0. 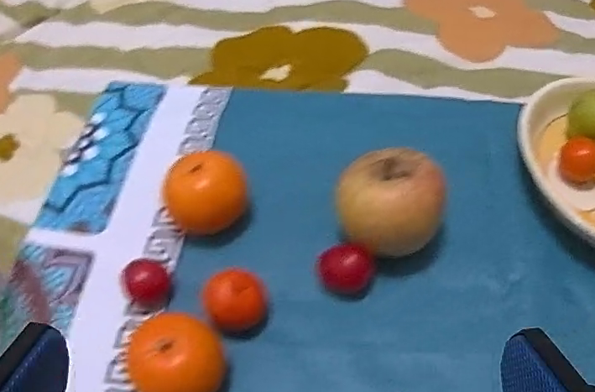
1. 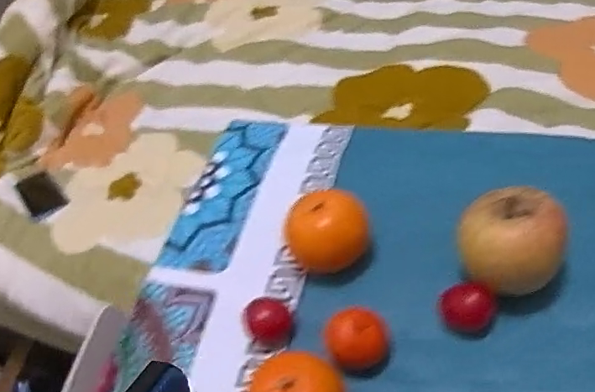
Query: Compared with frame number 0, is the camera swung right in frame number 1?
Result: no
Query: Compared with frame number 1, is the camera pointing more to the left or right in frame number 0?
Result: right
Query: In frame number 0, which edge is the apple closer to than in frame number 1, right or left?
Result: left
